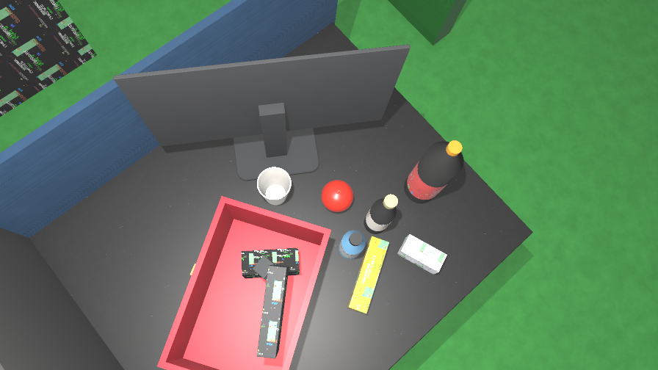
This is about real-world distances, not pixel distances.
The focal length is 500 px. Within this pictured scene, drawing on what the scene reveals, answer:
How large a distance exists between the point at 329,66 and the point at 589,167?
175.2cm

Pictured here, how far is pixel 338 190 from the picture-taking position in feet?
4.126

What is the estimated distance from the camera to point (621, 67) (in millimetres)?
2426

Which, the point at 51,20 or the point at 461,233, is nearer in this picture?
the point at 461,233

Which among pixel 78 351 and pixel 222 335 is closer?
pixel 78 351

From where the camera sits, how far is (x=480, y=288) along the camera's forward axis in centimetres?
208.3

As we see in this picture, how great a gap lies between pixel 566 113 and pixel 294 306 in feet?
5.696

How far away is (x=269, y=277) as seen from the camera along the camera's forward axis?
1051mm

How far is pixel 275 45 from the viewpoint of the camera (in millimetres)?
1354

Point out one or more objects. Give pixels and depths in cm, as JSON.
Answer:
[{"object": "box", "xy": [368, 275], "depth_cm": 124.1}, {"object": "monitor", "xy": [267, 95], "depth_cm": 105.1}, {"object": "bottle", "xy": [434, 171], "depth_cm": 111.6}]

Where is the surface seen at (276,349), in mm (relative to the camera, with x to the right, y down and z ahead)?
(-108, 338, 1032)

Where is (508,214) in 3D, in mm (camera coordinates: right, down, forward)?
(482, 80, 1349)

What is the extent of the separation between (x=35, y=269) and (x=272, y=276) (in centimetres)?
55.1

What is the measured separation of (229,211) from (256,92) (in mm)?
327

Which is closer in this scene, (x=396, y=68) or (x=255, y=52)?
(x=396, y=68)

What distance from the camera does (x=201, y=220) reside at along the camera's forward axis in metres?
1.292

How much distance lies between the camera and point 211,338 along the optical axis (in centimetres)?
121.0

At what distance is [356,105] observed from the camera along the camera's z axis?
46.12 inches
